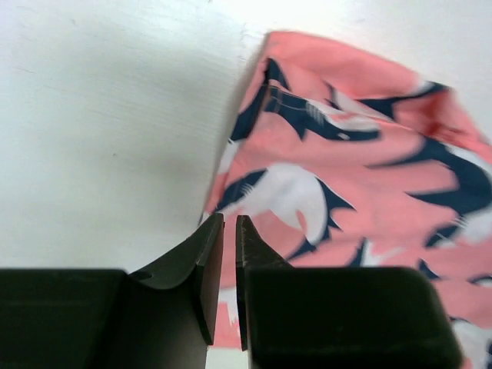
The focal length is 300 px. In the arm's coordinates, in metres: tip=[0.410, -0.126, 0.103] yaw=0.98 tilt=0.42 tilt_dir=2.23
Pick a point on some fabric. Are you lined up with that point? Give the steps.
Fabric: at (356, 161)
Going straight down, the gripper lands at: (220, 159)
Gap right in the picture ≈ 0.103 m
Gap up in the picture ≈ -0.007 m
Picture right, in the arm's axes = (cos(yaw), sin(yaw)) = (cos(0.98), sin(0.98)) = (0.557, 0.830)
Picture up, in the arm's axes = (-sin(yaw), cos(yaw)) = (-0.830, 0.557)
Move = gap right · picture right + gap up · picture up = 0.103 · (0.557, 0.830) + (-0.007) · (-0.830, 0.557) = (0.063, 0.082) m
New position = tip + move = (0.410, -0.126) + (0.063, 0.082) = (0.473, -0.044) m
Distance to move = √(0.063² + 0.082²) = 0.103 m
Lined up (within 0.02 m)? 0.103 ≥ 0.02, so no
